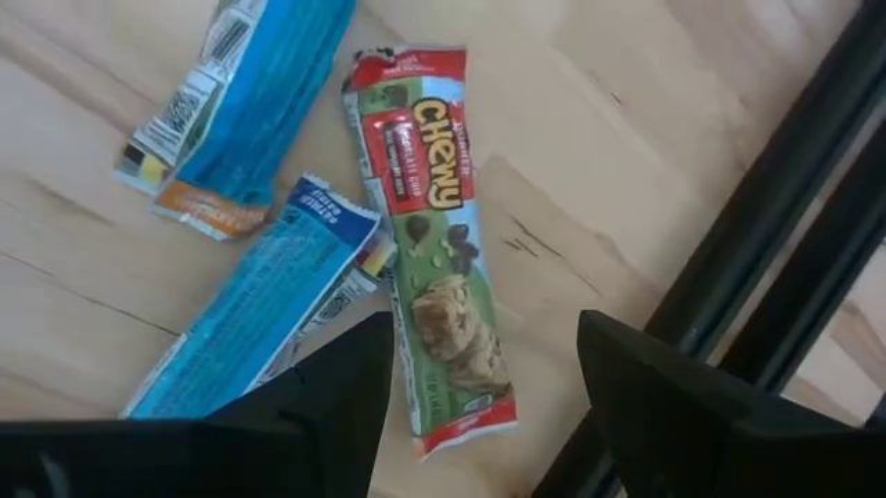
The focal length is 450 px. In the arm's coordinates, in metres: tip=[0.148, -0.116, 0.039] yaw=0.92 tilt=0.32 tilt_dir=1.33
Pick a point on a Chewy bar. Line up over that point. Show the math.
Chewy bar: pixel (442, 237)
Spot straight below the gripper: (437, 279)
Error right in the image ~ 0.002 m
Error up in the image ~ 0.014 m
Image right, in the arm's axes = (cos(yaw), sin(yaw)) = (cos(0.92), sin(0.92)) = (0.606, 0.796)
Image up, in the arm's axes = (-sin(yaw), cos(yaw)) = (-0.796, 0.606)
Move = error right * image right + error up * image up = 0.002 * (0.606, 0.796) + 0.014 * (-0.796, 0.606) = (-0.010, 0.010) m
Goal = tip + move = (0.148, -0.116) + (-0.010, 0.010) = (0.138, -0.106) m
Distance to move = sqrt((-0.010)**2 + 0.010**2) = 0.014 m
Lined up before moving (within 0.02 m)? 0.014 < 0.02, so yes
